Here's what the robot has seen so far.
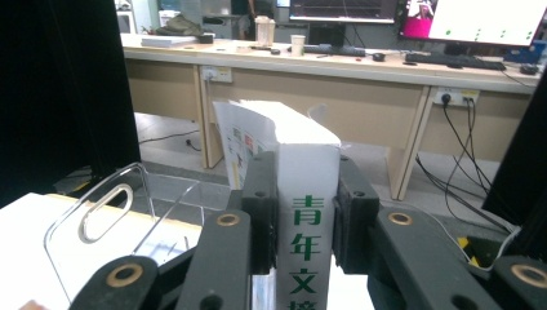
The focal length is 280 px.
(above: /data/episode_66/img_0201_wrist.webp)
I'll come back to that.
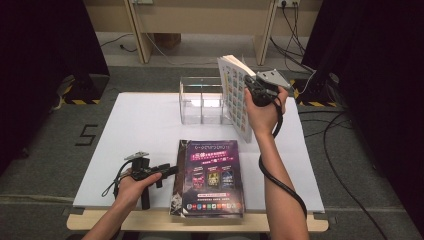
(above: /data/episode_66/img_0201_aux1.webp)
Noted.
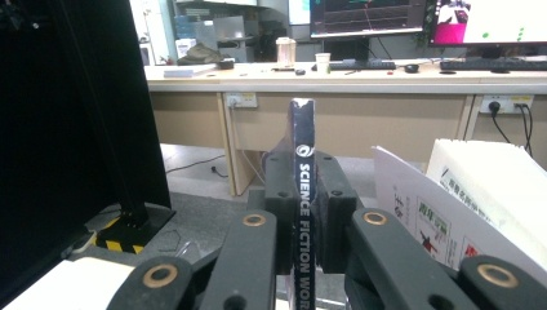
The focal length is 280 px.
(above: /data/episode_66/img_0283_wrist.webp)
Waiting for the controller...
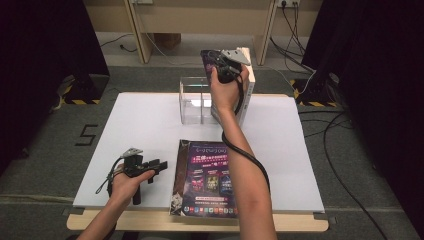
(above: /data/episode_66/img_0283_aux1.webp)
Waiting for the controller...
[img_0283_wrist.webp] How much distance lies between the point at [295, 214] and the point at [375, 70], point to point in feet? Around 5.0 ft.
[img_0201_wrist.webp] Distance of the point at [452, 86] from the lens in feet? Estimated at 4.1 ft.
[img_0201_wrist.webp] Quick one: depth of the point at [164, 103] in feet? It's roughly 5.7 ft from the lens.
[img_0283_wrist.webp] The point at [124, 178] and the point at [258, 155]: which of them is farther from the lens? Probably the point at [258, 155].
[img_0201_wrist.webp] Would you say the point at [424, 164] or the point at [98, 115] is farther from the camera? Looks like the point at [424, 164].
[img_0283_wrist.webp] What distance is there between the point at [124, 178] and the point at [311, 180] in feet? I get 5.1 ft.
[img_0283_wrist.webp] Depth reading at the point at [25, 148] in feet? It's roughly 3.7 ft from the lens.
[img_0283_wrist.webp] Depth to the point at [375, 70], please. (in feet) Roughly 4.7 ft.
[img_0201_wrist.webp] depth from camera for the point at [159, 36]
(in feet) It's roughly 5.6 ft from the lens.
